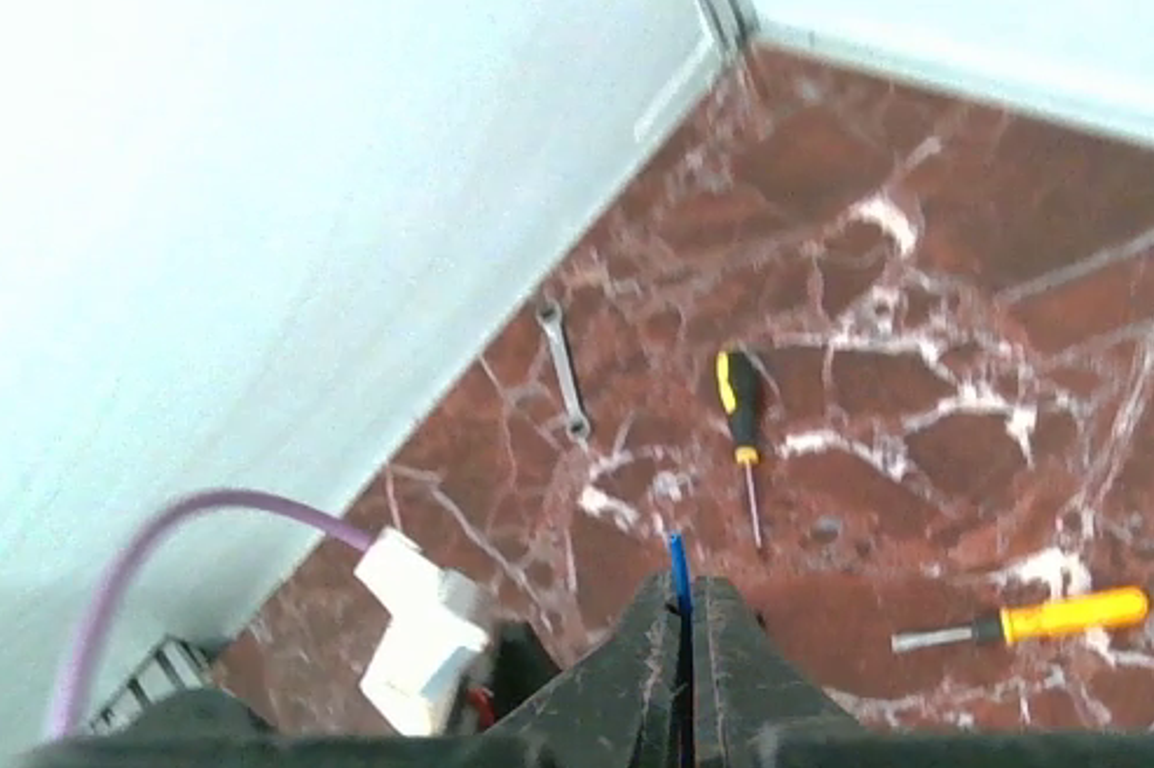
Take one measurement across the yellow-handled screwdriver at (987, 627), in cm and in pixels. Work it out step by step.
Physical size ≈ 13.3 cm
Endpoints: (891, 642), (1148, 603)
Size in the image = √((1148 - 891)² + (642 - 603)²) = 260 px
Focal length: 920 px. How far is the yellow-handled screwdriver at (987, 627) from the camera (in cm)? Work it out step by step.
Depth = focal length · physical size / size in the image = 920 · 13.3 / 260 = 47.1 cm
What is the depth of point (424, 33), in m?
0.655
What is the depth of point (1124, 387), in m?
0.537
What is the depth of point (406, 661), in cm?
36.9
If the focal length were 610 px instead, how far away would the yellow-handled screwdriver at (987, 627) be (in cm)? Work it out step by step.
Depth = focal length · physical size / size in the image = 610 · 13.3 / 260 = 31.2 cm
